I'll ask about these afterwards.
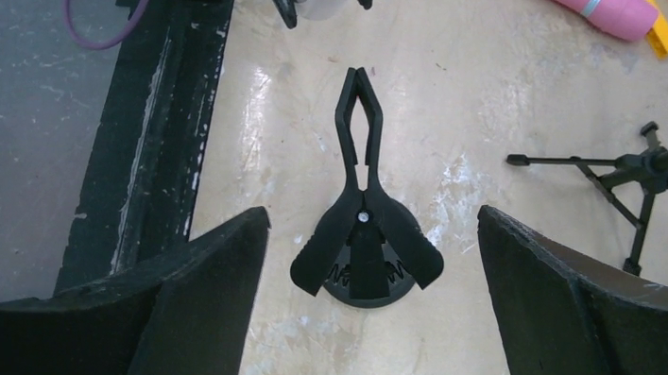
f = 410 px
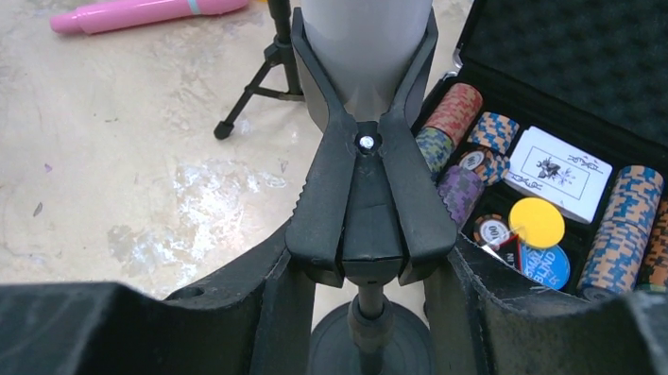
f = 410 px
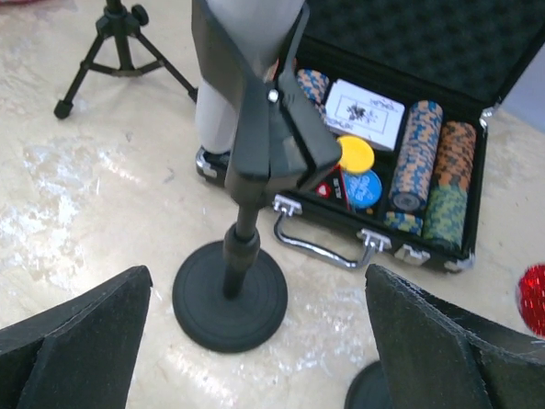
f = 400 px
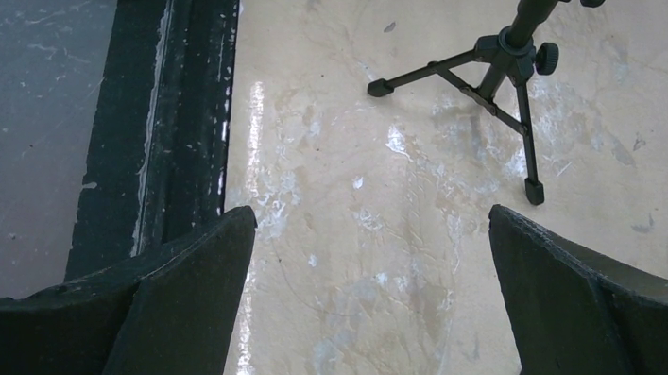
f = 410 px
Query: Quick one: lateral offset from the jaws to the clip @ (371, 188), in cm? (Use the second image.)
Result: Estimate: 0.1 cm to the right.
